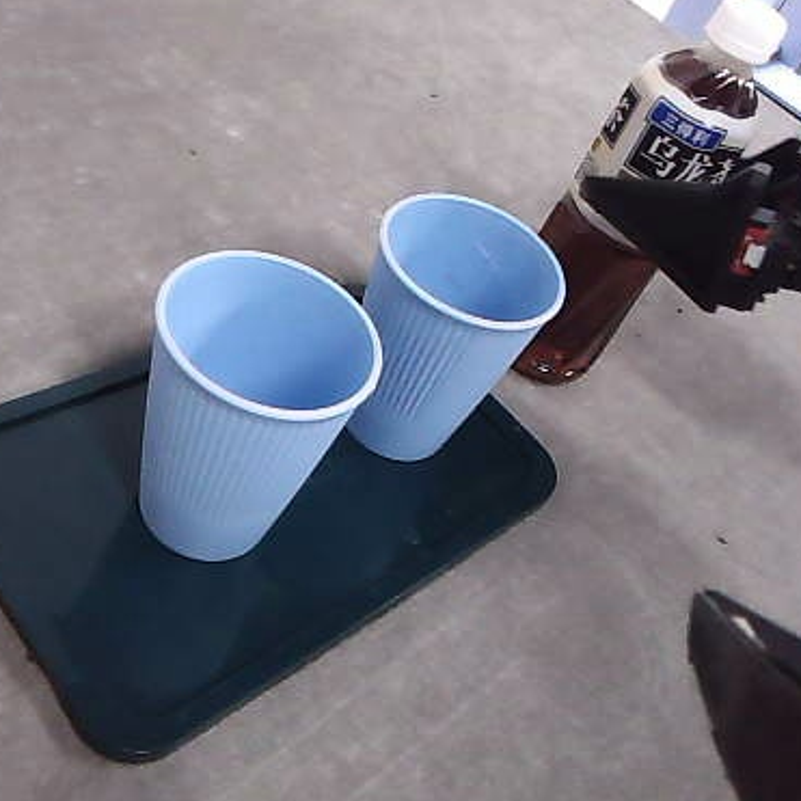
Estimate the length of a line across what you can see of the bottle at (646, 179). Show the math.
True span ≈ 21.4 cm
Edges: (524, 372), (759, 2)
Span in the image = √((759 − 524)² + (372 − 2)²) = 438 px
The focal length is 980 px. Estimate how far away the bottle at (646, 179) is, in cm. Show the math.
Distance from the camera = focal length × true span ÷ span in the image = 980 × 21.4 ÷ 438 = 47.9 cm
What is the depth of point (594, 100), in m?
0.820
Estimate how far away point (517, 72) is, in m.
0.811
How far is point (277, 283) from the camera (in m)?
0.380
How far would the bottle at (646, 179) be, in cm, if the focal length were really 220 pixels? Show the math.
Distance from the camera = focal length × true span ÷ span in the image = 220 × 21.4 ÷ 438 = 10.7 cm
